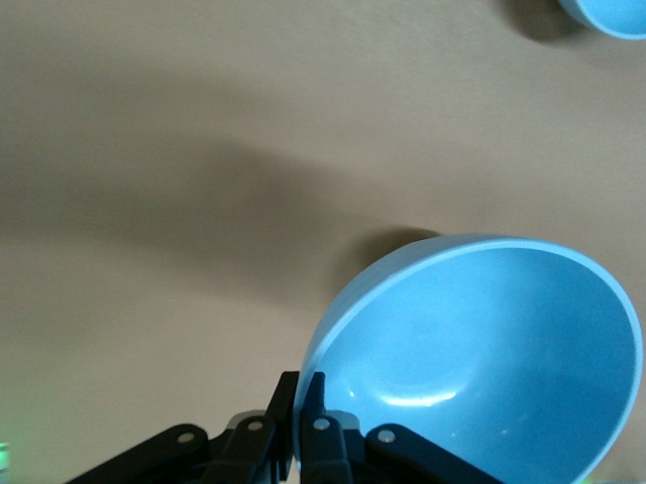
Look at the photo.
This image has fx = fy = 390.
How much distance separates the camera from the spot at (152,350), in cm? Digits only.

40

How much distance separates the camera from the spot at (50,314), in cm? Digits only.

36

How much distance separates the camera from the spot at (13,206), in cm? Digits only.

31

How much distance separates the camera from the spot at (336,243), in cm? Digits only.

36

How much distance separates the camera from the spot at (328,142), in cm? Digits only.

32

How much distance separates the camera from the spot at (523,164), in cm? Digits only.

35

